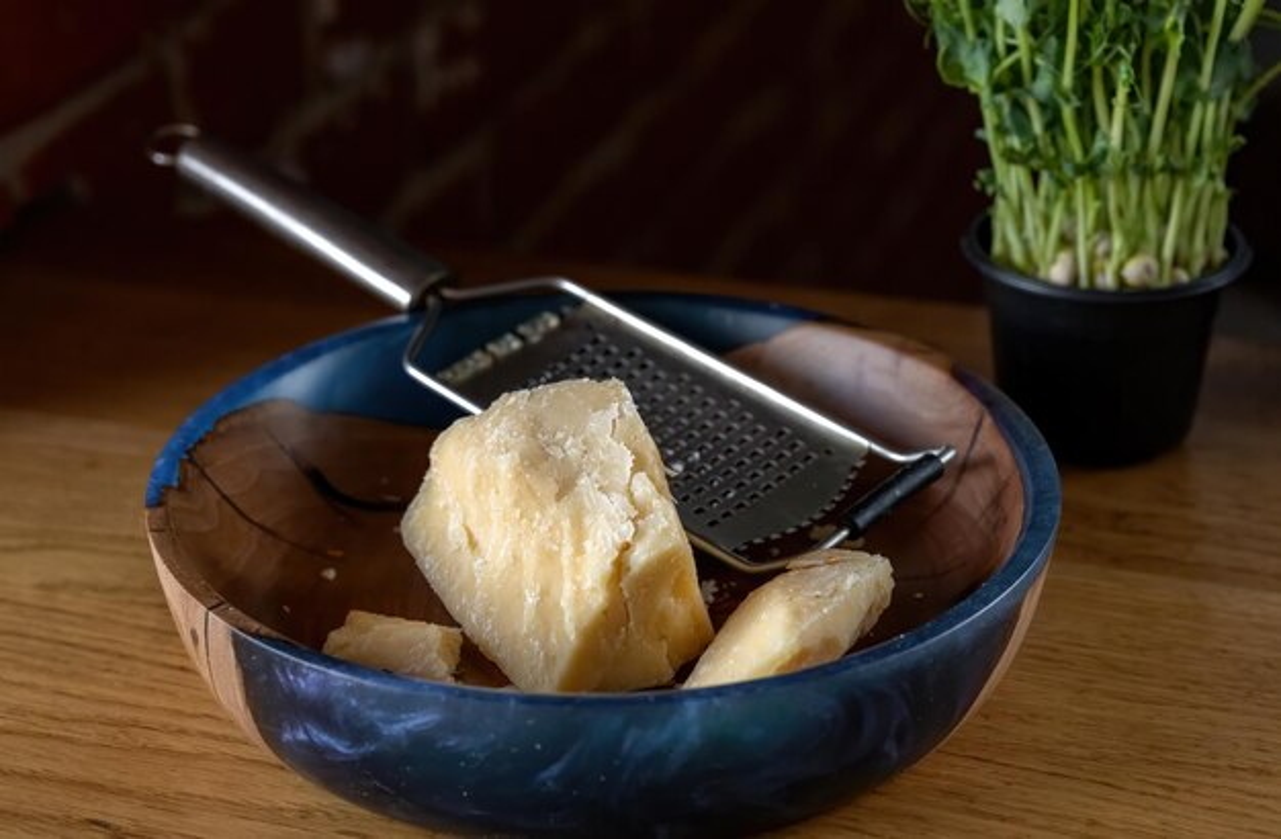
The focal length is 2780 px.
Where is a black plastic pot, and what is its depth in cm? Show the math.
Position in the image: (1101, 357)
Edges: (993, 332), (1200, 377)
Size in the image = √((1200 − 993)² + (377 − 332)²) = 212 px
Real size ≈ 7.4 cm
Distance = focal length × real size ÷ size in the image = 2780 × 7.4 ÷ 212 = 97.0 cm
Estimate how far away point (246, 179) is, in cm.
100.6
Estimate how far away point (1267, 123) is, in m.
1.037
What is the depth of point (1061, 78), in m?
0.902
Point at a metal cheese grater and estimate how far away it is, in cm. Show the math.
Position in the image: (580, 334)
Edges: (156, 144), (874, 518)
Size in the image = √((874 − 156)² + (518 − 144)²) = 810 px
Real size ≈ 27.3 cm
Distance = focal length × real size ÷ size in the image = 2780 × 27.3 ÷ 810 = 93.7 cm
